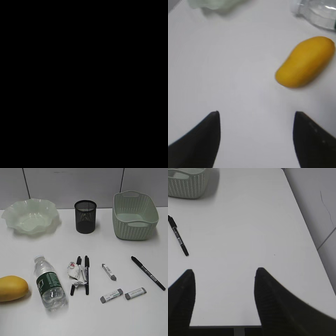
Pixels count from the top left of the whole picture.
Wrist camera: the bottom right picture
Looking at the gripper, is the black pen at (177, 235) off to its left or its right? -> With the gripper as reference, the black pen at (177, 235) sits to the left.
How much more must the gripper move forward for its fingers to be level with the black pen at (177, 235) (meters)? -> The approach-axis offset between the TCP and the black pen at (177, 235) is 0.297 meters.
